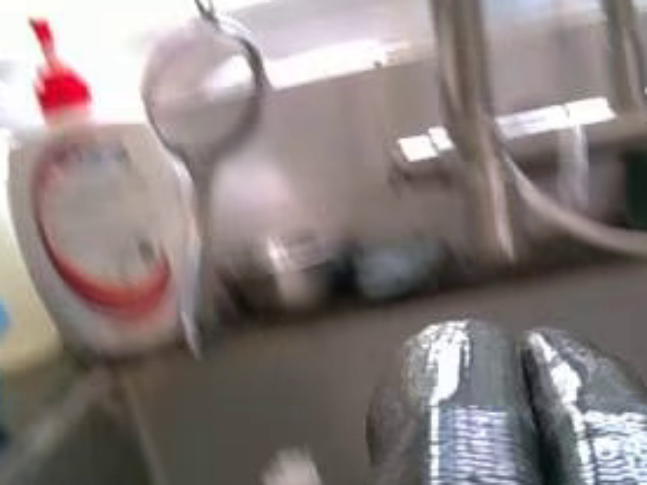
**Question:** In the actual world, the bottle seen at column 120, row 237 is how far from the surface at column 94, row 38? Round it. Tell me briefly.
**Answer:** Roughly 12 centimetres in a straight line.

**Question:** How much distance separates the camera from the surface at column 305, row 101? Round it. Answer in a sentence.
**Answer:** Its depth is about 56 centimetres.

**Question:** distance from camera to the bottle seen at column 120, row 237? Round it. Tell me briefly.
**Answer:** Roughly 53 centimetres from the viewpoint.

